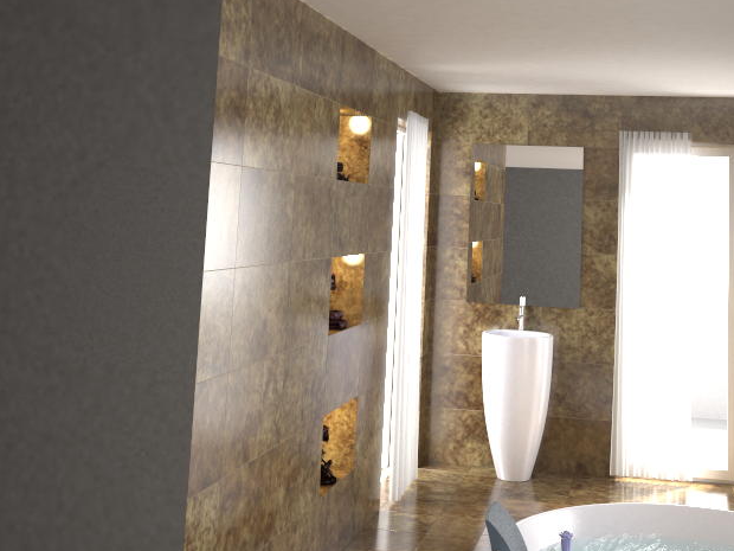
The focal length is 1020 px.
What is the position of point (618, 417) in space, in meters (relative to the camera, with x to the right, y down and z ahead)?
(1.63, 0.91, 6.81)

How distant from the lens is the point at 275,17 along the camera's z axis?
12.7 feet

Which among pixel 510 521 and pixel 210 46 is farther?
pixel 510 521

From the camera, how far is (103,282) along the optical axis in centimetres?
353

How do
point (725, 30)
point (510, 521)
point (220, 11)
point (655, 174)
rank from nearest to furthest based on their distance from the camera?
point (220, 11)
point (725, 30)
point (510, 521)
point (655, 174)

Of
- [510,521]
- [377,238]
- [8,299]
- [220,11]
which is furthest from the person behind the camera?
[377,238]

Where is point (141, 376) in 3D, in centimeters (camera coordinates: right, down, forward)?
(-73, 31, 351)

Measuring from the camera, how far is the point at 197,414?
350 cm

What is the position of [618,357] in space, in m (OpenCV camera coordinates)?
(1.65, 0.53, 6.81)

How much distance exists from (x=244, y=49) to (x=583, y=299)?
3.90 m

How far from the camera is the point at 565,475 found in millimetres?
6929

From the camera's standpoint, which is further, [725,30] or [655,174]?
[655,174]

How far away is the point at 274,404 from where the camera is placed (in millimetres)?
4215

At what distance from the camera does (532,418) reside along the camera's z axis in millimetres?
6638

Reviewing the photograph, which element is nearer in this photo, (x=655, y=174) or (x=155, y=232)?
(x=155, y=232)

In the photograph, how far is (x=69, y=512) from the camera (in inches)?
141

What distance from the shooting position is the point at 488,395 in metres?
6.72

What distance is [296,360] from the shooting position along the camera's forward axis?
444cm

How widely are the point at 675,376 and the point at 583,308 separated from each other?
0.72m

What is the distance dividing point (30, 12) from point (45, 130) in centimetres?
43

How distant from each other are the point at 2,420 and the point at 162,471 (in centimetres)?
59

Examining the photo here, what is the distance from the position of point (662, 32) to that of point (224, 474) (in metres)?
2.59

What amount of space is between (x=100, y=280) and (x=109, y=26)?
856 mm
